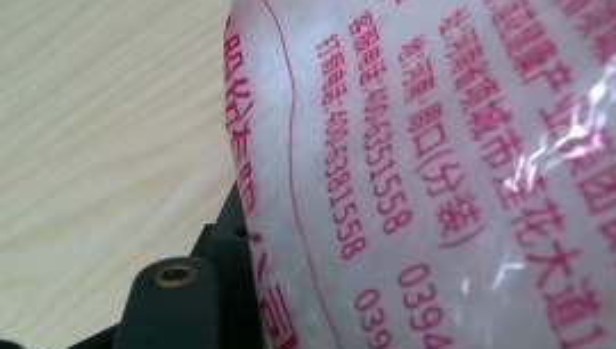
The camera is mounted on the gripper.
<question>Please tell me the depth of the bag at (539, 188) as seen from the camera. In inches, please.</question>
<answer>1.9 inches</answer>
<question>Say the depth of the spot at (71, 153). In inches, please.</question>
<answer>7.4 inches</answer>
<question>which one is more distant the spot at (329, 341) or the spot at (85, 185)</question>
<answer>the spot at (85, 185)</answer>
<question>Please determine how far apart the spot at (71, 153) and the spot at (71, 233) are. In inches, please.</question>
<answer>1.4 inches</answer>
